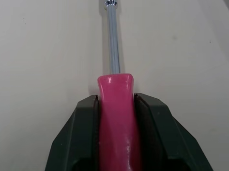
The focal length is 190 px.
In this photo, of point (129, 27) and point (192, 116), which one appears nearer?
point (192, 116)

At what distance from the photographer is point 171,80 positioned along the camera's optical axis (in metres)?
0.11

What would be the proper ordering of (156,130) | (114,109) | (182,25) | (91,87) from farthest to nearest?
(182,25)
(91,87)
(114,109)
(156,130)

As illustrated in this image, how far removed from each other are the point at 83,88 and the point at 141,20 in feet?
0.20

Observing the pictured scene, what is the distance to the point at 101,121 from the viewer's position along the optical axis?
0.278 ft

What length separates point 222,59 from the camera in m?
0.12

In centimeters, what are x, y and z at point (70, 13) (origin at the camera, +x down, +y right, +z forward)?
(-5.0, -3.0, 12.9)

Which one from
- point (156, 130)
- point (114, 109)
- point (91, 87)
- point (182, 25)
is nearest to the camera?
point (156, 130)

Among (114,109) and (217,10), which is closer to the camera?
(114,109)

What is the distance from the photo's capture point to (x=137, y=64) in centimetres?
11.4

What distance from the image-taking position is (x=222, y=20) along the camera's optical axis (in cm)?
13.3

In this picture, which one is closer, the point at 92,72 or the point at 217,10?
the point at 92,72

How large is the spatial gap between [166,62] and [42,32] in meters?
0.08

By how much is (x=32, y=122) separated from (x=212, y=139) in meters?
0.09

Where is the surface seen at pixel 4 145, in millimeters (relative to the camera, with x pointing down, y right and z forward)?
(30, -54, 90)

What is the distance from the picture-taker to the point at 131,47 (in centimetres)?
11.9

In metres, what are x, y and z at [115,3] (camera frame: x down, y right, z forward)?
(-0.054, 0.001, 0.125)

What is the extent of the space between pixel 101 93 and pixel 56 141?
0.115 ft

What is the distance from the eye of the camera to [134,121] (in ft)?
0.28

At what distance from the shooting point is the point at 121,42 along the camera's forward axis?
119 mm

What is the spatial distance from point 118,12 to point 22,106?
8.6 centimetres

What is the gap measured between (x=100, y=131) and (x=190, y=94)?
57 mm

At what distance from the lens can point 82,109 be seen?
7.4cm
